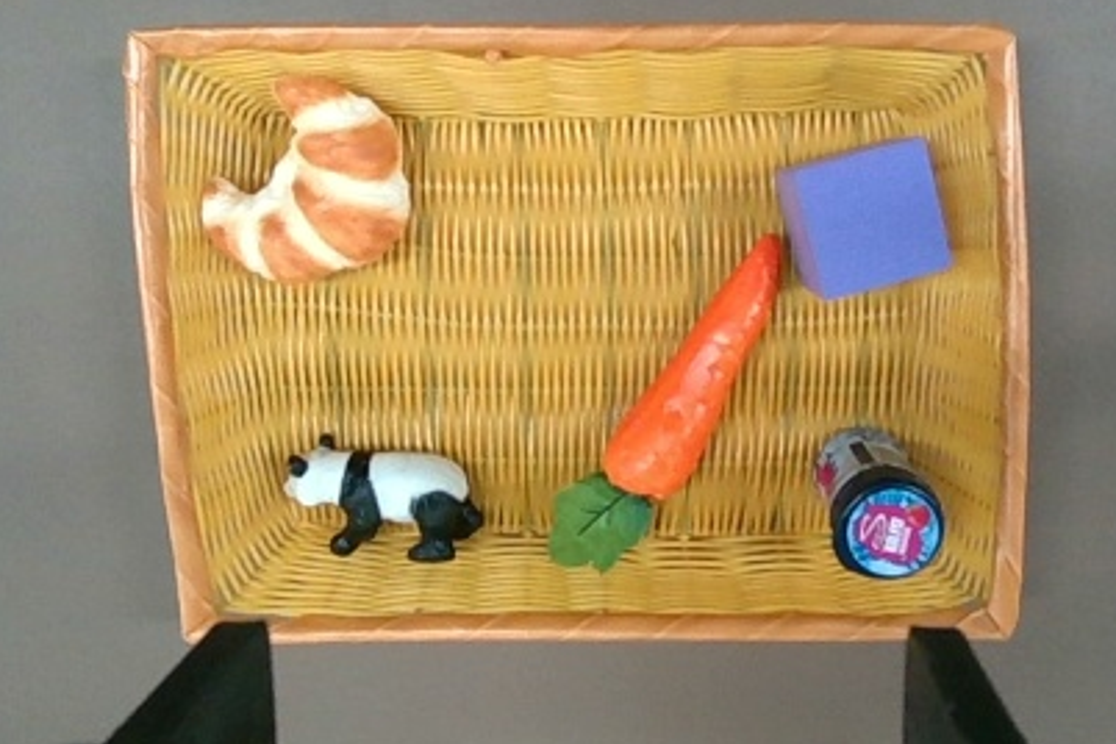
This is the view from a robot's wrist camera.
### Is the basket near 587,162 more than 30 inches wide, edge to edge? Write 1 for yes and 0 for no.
0

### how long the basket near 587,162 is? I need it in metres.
Around 0.395 metres

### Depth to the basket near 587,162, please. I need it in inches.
Around 21.1 inches

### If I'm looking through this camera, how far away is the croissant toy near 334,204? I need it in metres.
Around 0.490 metres

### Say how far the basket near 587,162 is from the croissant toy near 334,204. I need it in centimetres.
Around 12.4 centimetres

